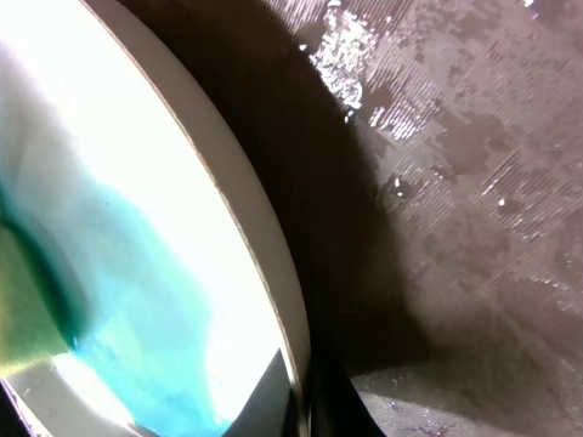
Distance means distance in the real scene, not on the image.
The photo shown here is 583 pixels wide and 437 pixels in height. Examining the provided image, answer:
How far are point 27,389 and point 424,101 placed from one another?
0.200 m

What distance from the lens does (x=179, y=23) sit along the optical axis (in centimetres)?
8.3

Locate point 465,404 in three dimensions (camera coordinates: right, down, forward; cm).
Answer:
(3.6, 3.8, 7.9)

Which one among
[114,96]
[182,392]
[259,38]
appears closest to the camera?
[259,38]

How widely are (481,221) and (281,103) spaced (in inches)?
1.67

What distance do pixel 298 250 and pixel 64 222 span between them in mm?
87

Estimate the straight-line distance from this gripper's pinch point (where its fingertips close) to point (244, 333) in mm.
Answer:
18

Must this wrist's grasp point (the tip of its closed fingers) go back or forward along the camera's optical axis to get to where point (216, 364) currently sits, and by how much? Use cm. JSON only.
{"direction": "forward", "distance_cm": 2.2}

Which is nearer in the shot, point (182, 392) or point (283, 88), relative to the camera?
point (283, 88)

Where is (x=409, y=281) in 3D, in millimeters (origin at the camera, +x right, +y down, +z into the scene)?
(23, 12, 75)

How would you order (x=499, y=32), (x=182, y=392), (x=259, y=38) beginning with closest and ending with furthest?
1. (x=499, y=32)
2. (x=259, y=38)
3. (x=182, y=392)

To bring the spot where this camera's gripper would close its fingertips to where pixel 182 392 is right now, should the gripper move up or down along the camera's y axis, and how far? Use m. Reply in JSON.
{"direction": "down", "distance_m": 0.024}

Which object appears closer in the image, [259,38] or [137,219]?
[259,38]

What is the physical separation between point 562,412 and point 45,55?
137 millimetres

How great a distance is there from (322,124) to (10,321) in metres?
0.141

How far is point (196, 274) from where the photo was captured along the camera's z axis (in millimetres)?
105

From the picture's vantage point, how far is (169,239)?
0.105 m

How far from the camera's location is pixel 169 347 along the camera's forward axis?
0.416 ft

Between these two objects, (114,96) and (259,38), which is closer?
(259,38)

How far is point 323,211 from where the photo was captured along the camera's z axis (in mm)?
80

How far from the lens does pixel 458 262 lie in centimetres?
6.9

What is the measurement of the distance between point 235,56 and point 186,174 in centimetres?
2.9

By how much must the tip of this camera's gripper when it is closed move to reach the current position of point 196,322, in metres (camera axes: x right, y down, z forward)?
(-0.030, -0.005, 0.019)

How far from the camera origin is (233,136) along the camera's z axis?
0.080 metres

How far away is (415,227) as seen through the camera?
7.1cm

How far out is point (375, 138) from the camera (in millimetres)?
69

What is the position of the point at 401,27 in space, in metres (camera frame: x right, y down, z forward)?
(0.017, -0.030, 0.060)
